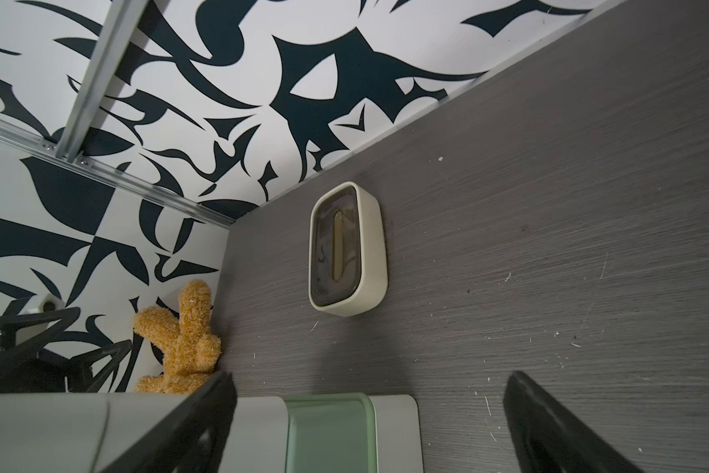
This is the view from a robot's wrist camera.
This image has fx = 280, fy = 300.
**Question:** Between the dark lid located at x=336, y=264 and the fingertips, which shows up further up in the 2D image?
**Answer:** the dark lid located at x=336, y=264

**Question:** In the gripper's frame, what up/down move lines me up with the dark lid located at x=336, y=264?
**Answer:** down by 16.4 cm

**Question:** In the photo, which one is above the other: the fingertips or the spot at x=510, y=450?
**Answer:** the fingertips

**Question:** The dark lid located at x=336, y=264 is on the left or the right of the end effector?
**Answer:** left

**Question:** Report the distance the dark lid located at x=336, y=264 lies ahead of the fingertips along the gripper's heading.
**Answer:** 30.9 cm

